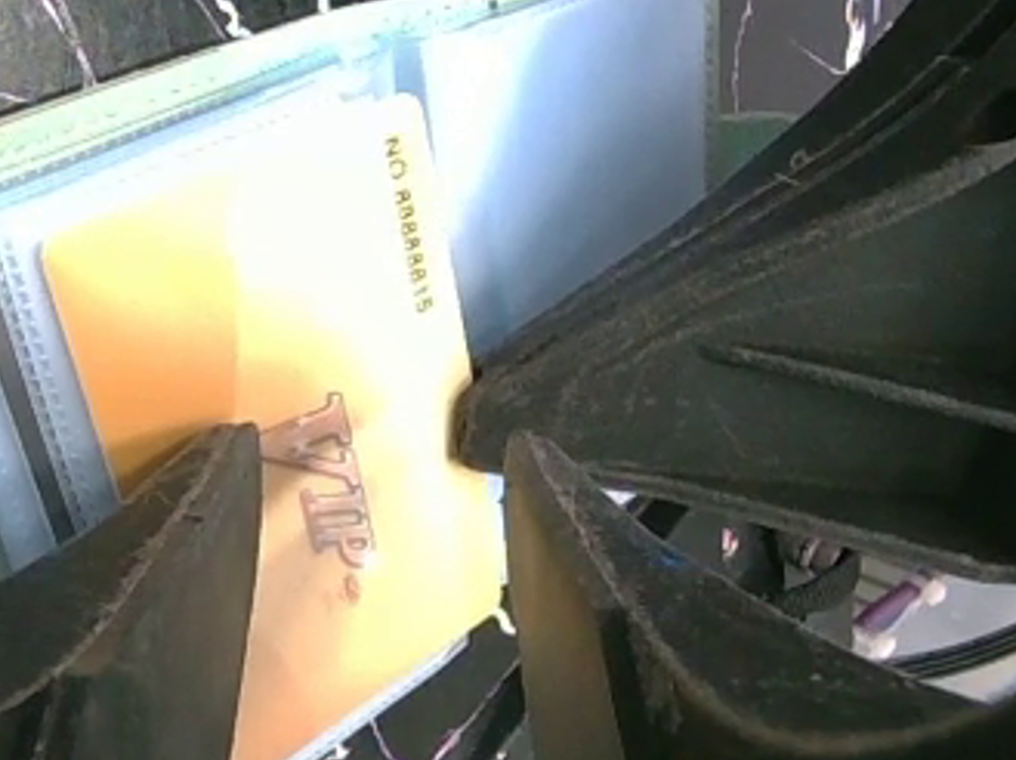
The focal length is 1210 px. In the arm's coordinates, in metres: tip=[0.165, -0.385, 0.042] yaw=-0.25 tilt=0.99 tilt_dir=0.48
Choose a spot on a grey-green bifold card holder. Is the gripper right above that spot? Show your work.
Grey-green bifold card holder: at (560, 75)
Where the gripper would land: (295, 434)
Offset right in the picture ≈ 0.062 m
Offset up in the picture ≈ 0.042 m
Picture right, in the arm's axes = (cos(yaw), sin(yaw)) = (cos(-0.25), sin(-0.25)) = (0.969, -0.247)
Picture up, in the arm's axes = (-sin(yaw), cos(yaw)) = (0.247, 0.969)
Move = offset right × picture right + offset up × picture up = 0.062 × (0.969, -0.247) + 0.042 × (0.247, 0.969) = (0.070, 0.025) m
Goal = tip + move = (0.165, -0.385) + (0.070, 0.025) = (0.235, -0.360) m
Length of the move = √(0.070² + 0.025²) = 0.074 m
Lined up (within 0.02 m)? 0.074 ≥ 0.02, so no
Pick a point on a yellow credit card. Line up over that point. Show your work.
Yellow credit card: at (273, 288)
Where the gripper would land: (295, 434)
Offset right in the picture ≈ -0.001 m
Offset up in the picture ≈ 0.019 m
Picture right, in the arm's axes = (cos(yaw), sin(yaw)) = (cos(-0.25), sin(-0.25)) = (0.969, -0.247)
Picture up, in the arm's axes = (-sin(yaw), cos(yaw)) = (0.247, 0.969)
Move = offset right × picture right + offset up × picture up = -0.001 × (0.969, -0.247) + 0.019 × (0.247, 0.969) = (0.004, 0.019) m
Goal = tip + move = (0.165, -0.385) + (0.004, 0.019) = (0.169, -0.366) m
Length of the move = √(0.004² + 0.019²) = 0.019 m
Lined up to begin with (within 0.02 m)? 0.019 < 0.02, so yes
